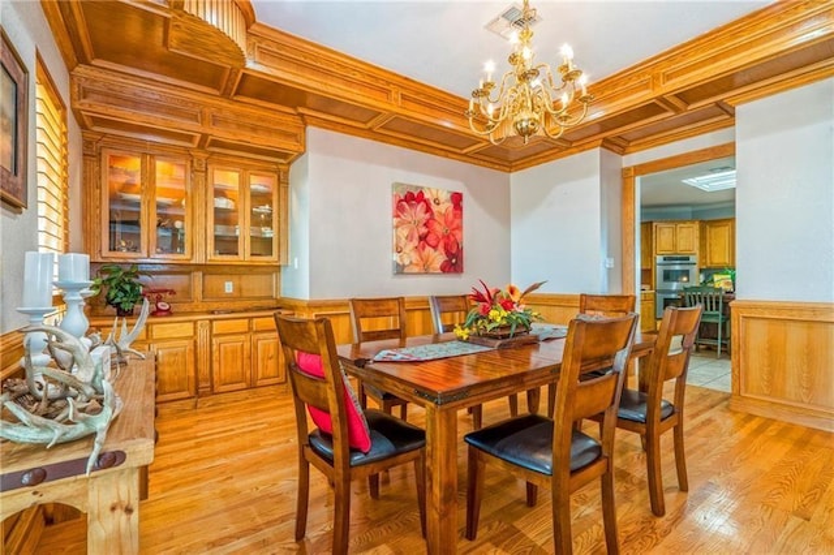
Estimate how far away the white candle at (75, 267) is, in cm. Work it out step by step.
Edge pixels: (57, 267), (90, 267)
Physical size ≈ 12.1 cm
Size in the image = 90 − 57 = 33 px
Focal length ≈ 400 px
Distance from the camera = focal length × physical size ÷ size in the image = 400 × 12.1 ÷ 33 = 146.7 cm
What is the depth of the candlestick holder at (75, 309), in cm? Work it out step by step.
Edge pixels: (78, 281), (77, 338)
Physical size ≈ 21.5 cm
Size in the image = √((78 − 77)² + (338 − 281)²) = 57 px
Distance from the camera = focal length × physical size ÷ size in the image = 400 × 21.5 ÷ 57 = 150.9 cm
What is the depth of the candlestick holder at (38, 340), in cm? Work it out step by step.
Edge pixels: (36, 306), (37, 366)
Physical size ≈ 20.7 cm
Size in the image = √((37 − 36)² + (366 − 306)²) = 60 px
Distance from the camera = focal length × physical size ÷ size in the image = 400 × 20.7 ÷ 60 = 138.0 cm
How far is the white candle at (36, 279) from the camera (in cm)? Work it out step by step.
Edge pixels: (40, 251), (37, 308)
Physical size ≈ 21.0 cm
Size in the image = √((40 − 37)² + (308 − 251)²) = 57 px
Distance from the camera = focal length × physical size ÷ size in the image = 400 × 21.0 ÷ 57 = 147.4 cm
